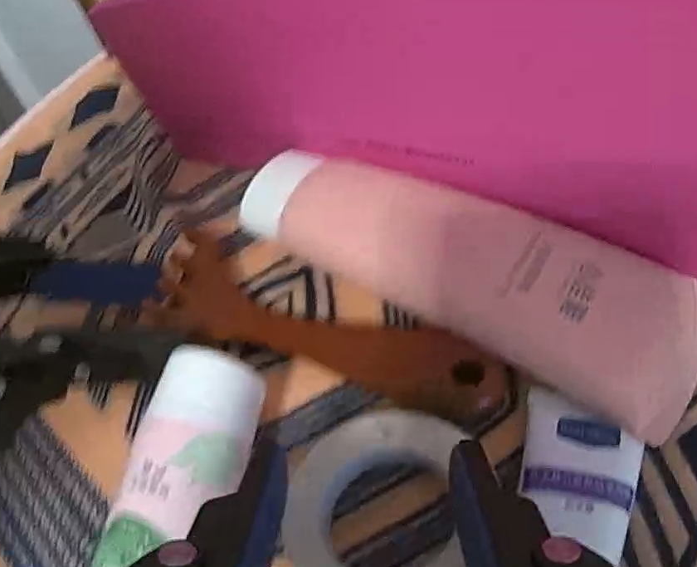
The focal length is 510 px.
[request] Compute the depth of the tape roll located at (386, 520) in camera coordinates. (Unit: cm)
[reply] It's 12.9cm away.
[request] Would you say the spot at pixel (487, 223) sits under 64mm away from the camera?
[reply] No
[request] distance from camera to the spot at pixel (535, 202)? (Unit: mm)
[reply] 159mm, roughly.
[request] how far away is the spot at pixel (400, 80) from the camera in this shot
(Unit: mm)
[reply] It's roughly 147mm from the lens.
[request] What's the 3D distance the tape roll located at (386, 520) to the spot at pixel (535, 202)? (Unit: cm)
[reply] About 10.9cm, straight-line.
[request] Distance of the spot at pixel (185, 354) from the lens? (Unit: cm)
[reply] About 14.9cm.
